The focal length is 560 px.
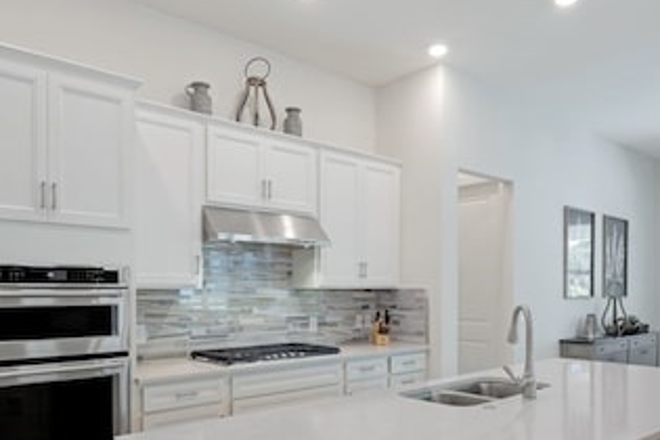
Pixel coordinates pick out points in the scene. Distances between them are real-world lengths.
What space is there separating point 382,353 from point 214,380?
131 centimetres

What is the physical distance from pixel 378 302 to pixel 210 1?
2542mm

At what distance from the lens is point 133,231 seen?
304cm

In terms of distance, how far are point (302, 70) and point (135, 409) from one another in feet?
9.17

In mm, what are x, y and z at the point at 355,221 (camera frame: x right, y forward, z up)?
(204, 4281, -36)

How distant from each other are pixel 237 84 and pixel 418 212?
1616 millimetres

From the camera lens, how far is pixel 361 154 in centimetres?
435

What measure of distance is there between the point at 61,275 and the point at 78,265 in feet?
0.38

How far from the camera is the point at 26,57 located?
2.79m

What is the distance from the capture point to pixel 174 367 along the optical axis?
3186 mm

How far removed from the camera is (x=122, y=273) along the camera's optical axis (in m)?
2.88

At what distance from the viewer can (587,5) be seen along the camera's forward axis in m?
3.56

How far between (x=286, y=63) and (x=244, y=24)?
541 mm

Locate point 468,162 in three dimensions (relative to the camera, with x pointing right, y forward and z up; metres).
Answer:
(1.12, 4.56, 0.43)

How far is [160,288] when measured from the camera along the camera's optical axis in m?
3.35

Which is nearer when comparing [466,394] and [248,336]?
[466,394]

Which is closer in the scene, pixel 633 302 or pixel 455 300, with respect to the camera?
pixel 455 300

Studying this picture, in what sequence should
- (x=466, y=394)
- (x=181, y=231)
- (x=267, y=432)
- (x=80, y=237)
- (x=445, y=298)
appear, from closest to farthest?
(x=267, y=432)
(x=466, y=394)
(x=80, y=237)
(x=181, y=231)
(x=445, y=298)

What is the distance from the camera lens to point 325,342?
4371 millimetres

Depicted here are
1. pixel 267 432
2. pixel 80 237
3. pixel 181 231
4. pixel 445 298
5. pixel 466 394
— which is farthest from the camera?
pixel 445 298

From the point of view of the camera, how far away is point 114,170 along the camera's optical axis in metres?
2.97

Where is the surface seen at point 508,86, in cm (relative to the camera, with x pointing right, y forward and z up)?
(154, 493, 110)
